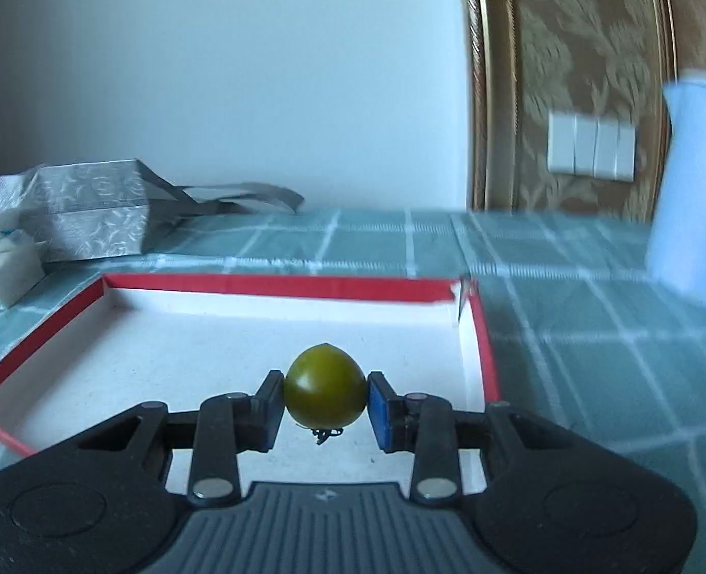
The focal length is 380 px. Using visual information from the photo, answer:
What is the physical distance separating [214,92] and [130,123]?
20.2cm

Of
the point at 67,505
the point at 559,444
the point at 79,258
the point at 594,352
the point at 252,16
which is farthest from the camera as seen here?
the point at 252,16

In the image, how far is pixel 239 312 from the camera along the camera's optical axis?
0.290 m

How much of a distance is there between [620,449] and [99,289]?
0.416 m

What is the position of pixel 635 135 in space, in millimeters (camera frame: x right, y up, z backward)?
(481, 250, -473)

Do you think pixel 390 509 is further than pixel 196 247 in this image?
No

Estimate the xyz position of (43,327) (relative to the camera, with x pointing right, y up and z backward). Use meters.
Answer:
(-0.243, -0.033, -0.228)

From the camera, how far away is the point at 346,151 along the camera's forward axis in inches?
24.98

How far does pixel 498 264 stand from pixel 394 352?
0.575 ft

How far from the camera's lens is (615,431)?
0.565 ft

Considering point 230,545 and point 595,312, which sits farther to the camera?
point 595,312

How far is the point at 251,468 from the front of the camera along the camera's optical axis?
6.75 inches

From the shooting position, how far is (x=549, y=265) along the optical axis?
14.01 inches

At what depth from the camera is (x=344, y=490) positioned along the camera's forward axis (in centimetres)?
5.6

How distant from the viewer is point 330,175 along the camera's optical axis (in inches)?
25.88

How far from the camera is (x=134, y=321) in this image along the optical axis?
0.285 metres

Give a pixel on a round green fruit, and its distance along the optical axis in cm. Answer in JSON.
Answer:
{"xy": [325, 393], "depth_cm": 12.1}

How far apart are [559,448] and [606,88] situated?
63.8 cm
